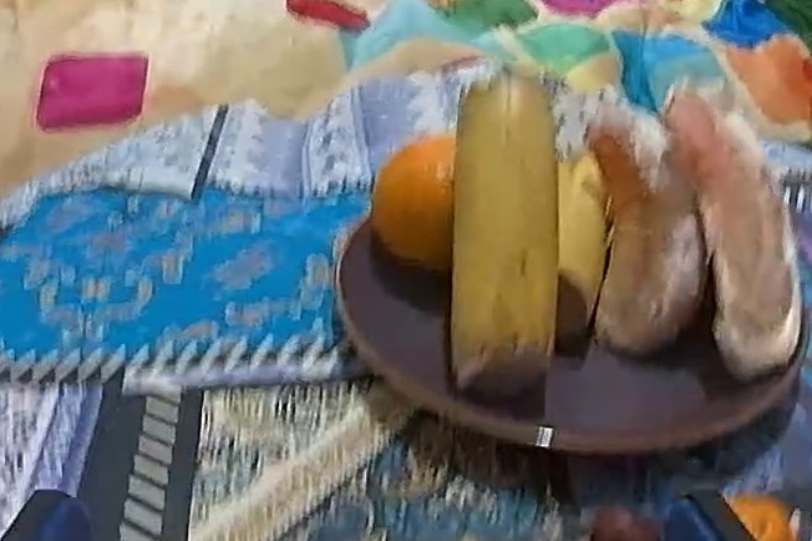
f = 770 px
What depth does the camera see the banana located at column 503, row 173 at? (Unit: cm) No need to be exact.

26 centimetres

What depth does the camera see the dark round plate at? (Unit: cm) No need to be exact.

26 centimetres

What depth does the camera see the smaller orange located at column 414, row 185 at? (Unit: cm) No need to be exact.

30 centimetres

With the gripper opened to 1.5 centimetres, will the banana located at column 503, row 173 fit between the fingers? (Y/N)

N

